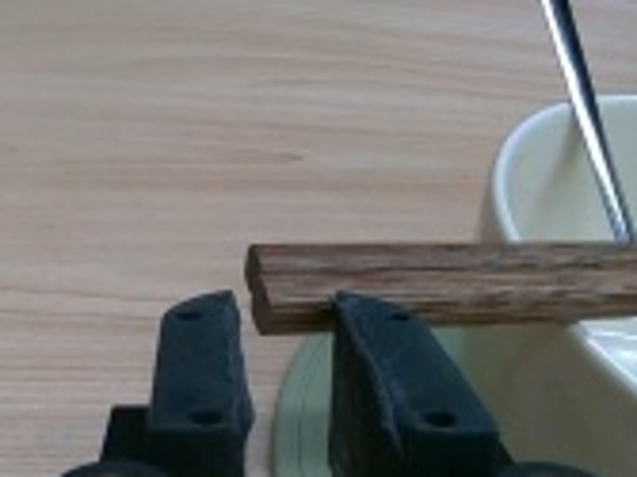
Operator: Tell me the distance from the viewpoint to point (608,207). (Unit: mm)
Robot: That's 182 mm.
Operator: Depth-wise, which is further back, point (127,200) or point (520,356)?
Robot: Point (127,200) is the more distant one.
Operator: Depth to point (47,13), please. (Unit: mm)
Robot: It's about 314 mm away.
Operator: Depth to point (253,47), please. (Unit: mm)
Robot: Close to 332 mm.
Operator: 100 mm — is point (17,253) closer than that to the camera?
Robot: no
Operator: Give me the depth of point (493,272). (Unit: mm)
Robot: I'd estimate 125 mm.
